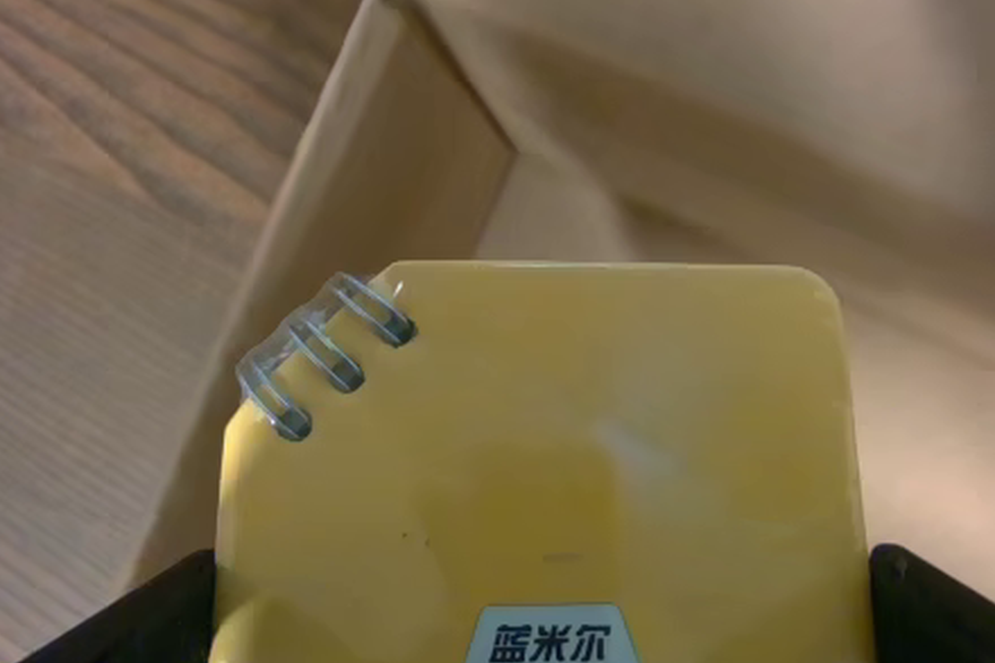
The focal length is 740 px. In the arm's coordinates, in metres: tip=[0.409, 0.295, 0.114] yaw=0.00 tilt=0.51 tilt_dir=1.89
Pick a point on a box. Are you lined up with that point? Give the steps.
Box: at (620, 96)
Where the gripper would land: (534, 610)
Offset right in the picture ≈ 0.009 m
Offset up in the picture ≈ 0.080 m
Picture right, in the arm's axes = (cos(yaw), sin(yaw)) = (cos(0.00), sin(0.00)) = (1.000, 0.000)
Picture up, in the arm's axes = (-sin(yaw), cos(yaw)) = (0.000, 1.000)
Move = offset right · picture right + offset up · picture up = 0.009 · (1.000, 0.000) + 0.080 · (0.000, 1.000) = (0.009, 0.080) m
Target = tip + move = (0.409, 0.295) + (0.009, 0.080) = (0.418, 0.375) m
Distance to move = √(0.009² + 0.080²) = 0.081 m
Lined up (within 0.02 m)? 0.081 ≥ 0.02, so no
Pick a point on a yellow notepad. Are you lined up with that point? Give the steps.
Yellow notepad: at (539, 532)
Where the gripper would land: (534, 610)
Offset right in the picture ≈ 0.003 m
Offset up in the picture ≈ 0.013 m
Picture right, in the arm's axes = (cos(yaw), sin(yaw)) = (cos(0.00), sin(0.00)) = (1.000, 0.000)
Picture up, in the arm's axes = (-sin(yaw), cos(yaw)) = (0.000, 1.000)
Move = offset right · picture right + offset up · picture up = 0.003 · (1.000, 0.000) + 0.013 · (0.000, 1.000) = (0.003, 0.013) m
Target = tip + move = (0.409, 0.295) + (0.003, 0.013) = (0.412, 0.308) m
Distance to move = √(0.003² + 0.013²) = 0.013 m
Lined up (within 0.02 m)? 0.013 < 0.02, so yes
